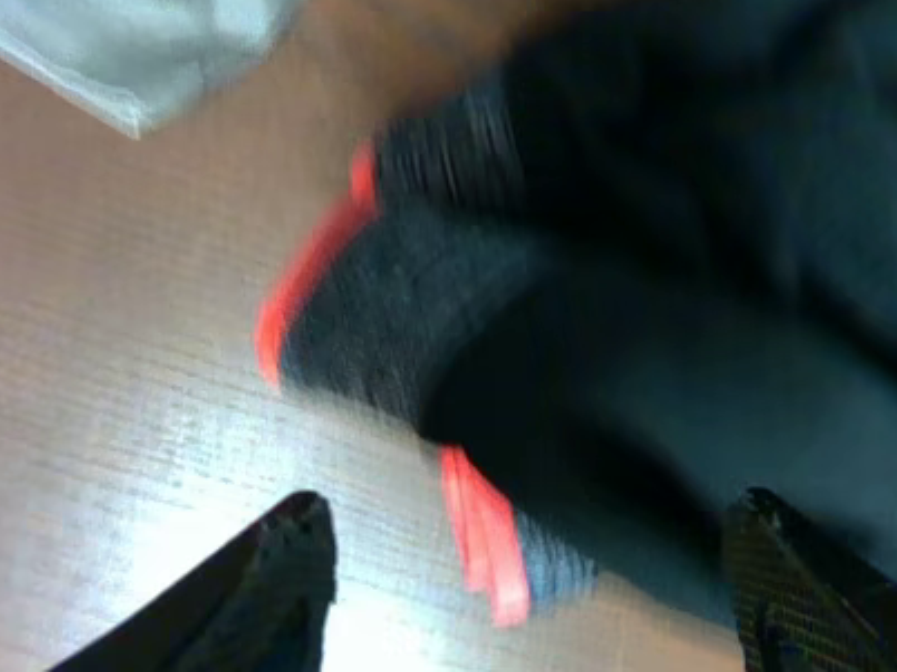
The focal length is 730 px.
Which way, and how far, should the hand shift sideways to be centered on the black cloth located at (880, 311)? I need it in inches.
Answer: 3.4 in right
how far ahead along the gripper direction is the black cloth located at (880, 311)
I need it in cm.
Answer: 8.6 cm
